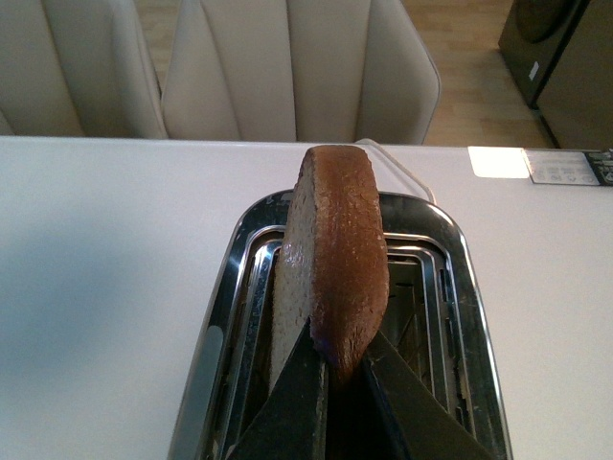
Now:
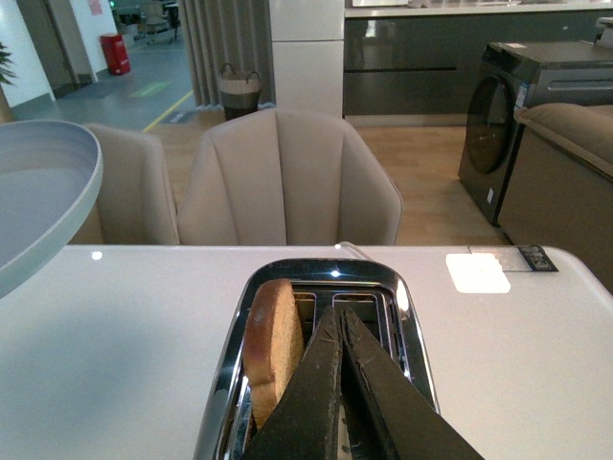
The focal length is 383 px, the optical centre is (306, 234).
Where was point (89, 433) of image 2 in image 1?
[71, 370]
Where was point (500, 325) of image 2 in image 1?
[552, 253]
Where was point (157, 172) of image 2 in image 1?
[131, 42]
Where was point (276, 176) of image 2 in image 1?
[283, 47]
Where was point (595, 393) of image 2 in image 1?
out of view
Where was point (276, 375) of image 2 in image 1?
hidden
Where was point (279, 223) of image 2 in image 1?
[287, 109]
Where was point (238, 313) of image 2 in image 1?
[220, 278]
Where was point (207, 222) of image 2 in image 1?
[199, 109]
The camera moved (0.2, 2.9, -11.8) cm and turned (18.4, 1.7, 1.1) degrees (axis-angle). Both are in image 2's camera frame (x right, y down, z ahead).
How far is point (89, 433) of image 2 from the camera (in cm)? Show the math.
Same point in image 1: (71, 370)
Lens distortion: small
Without the rotation = (71, 370) rotated by (-18.4, -1.7, -1.1) degrees = (10, 544)
Shift in y = 544 − 433 = 111 px
Pixels from centre = 544 − 234 = 310 px
Depth = (focal length × move down − pixels from centre × move ahead) ÷ shift = (383 × 2.9 − 310 × (-11.8)) ÷ 111 = (1110.7 − (-3658)) ÷ 111 = 4768.7 ÷ 111 = 43.0 cm
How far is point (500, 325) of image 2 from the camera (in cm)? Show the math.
Same point in image 1: (552, 253)
Lens distortion: small
Without the rotation = (552, 253) rotated by (-18.4, -1.7, -1.1) degrees = (554, 376)
Shift in x = 554 − 500 = 54 px
Pixels from centre = 554 − 306 = 248 px
Depth = (focal length × move right − pixels from centre × move ahead) ÷ shift = (383 × 0.2 − 248 × (-11.8)) ÷ 54 = (76.6 − (-2926.4)) ÷ 54 = 3003 ÷ 54 = 55.6 cm
